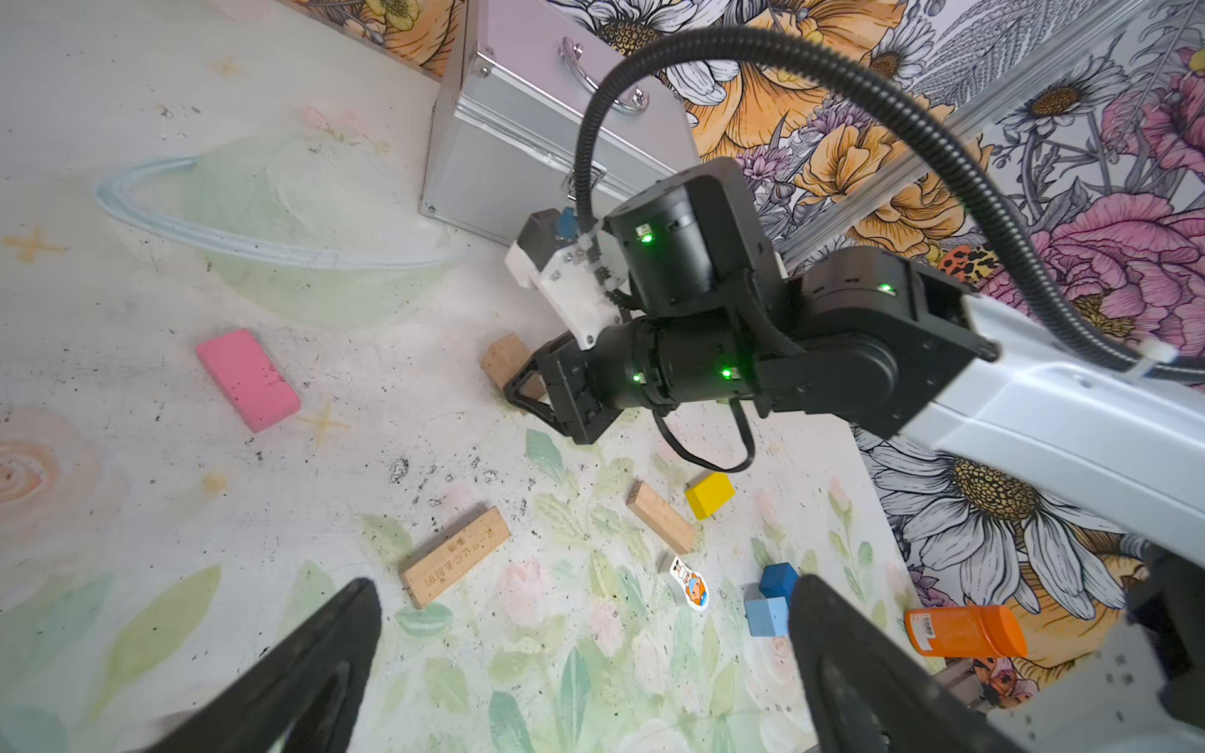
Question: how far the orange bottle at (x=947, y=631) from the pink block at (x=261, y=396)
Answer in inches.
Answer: Somewhere around 30.6 inches.

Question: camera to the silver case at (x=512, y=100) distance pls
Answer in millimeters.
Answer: It's 337 millimeters away.

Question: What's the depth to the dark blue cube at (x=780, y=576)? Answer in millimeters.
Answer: 449 millimeters or so.

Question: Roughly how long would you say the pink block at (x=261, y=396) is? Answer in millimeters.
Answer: Somewhere around 64 millimeters.

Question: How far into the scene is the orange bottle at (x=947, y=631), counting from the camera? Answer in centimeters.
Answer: The camera is 53.6 centimeters from the orange bottle at (x=947, y=631).

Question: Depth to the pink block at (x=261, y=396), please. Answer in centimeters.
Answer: 27.2 centimeters, roughly.

